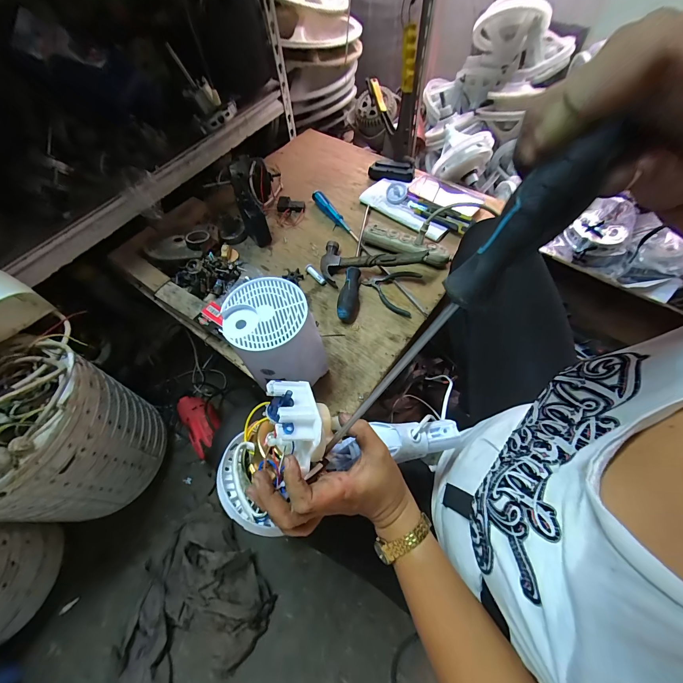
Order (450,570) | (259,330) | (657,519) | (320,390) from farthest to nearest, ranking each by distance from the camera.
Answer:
(320,390)
(259,330)
(450,570)
(657,519)

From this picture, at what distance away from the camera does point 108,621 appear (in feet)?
2.030

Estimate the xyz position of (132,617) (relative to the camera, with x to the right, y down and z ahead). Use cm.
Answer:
(-40.2, 53.0, 60.7)

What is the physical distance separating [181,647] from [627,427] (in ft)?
2.760

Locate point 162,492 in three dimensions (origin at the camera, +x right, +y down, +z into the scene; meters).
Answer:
(-0.450, 0.379, 0.790)

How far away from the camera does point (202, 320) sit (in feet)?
1.753

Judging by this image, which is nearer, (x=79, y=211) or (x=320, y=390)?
(x=320, y=390)

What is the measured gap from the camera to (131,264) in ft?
1.977

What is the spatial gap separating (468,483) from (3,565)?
786mm

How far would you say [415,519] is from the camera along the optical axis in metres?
0.307

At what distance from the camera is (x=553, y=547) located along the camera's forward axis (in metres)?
0.188

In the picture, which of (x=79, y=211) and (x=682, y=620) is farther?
(x=79, y=211)

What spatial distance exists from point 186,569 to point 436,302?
28.92 inches

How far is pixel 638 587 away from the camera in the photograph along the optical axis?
0.455ft

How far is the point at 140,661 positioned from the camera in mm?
596

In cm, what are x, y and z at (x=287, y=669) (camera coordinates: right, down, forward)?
(-10.1, 61.9, 59.6)

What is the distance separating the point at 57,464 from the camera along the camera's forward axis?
486mm

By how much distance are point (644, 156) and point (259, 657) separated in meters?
0.877

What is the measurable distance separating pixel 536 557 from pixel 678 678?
7.2 cm

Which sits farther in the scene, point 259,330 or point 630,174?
point 259,330

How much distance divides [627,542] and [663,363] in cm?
13.9

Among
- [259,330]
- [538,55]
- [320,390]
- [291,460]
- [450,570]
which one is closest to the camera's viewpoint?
[291,460]

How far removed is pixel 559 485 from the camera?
20.3cm
